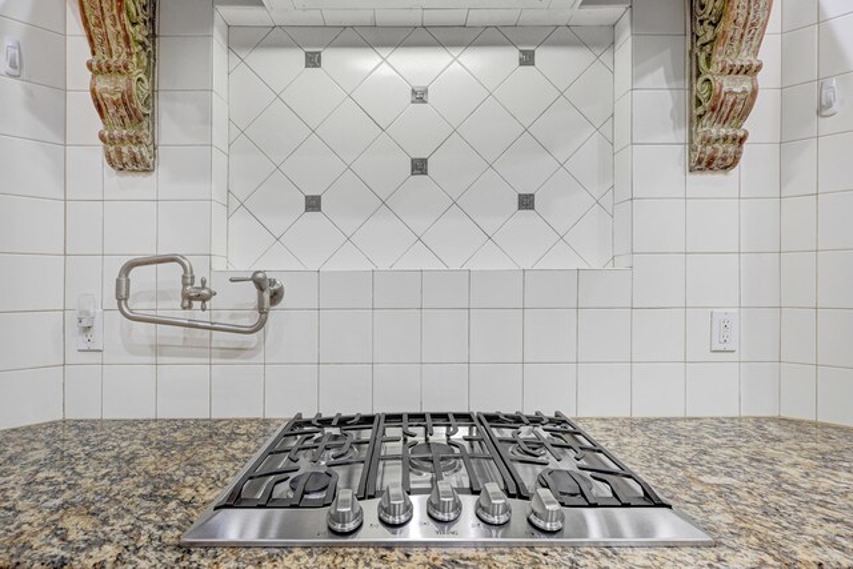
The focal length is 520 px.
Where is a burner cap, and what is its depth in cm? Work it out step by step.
Pixel: (432, 451)
Endpoints: (409, 452), (459, 461)
Span in pixels = √((459 − 409)² + (461 − 452)²) = 51 px
Actual span ≈ 10.1 cm
Distance from the camera = focal length × actual span / span in pixels = 520 × 10.1 / 51 = 103.0 cm
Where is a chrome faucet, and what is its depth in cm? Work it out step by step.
Pixel: (197, 296)
Endpoints: (116, 287), (277, 304)
Span in pixels = √((277 − 116)² + (304 − 287)²) = 162 px
Actual span ≈ 42.5 cm
Distance from the camera = focal length × actual span / span in pixels = 520 × 42.5 / 162 = 136.4 cm
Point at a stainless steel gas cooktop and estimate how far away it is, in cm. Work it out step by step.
Pixel: (437, 488)
Endpoints: (229, 488), (709, 540)
Span in pixels = √((709 − 229)² + (540 − 488)²) = 483 px
Actual span ≈ 86.9 cm
Distance from the camera = focal length × actual span / span in pixels = 520 × 86.9 / 483 = 93.6 cm
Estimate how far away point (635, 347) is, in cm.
145.4
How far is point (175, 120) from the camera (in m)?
1.449
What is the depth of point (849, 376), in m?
1.366
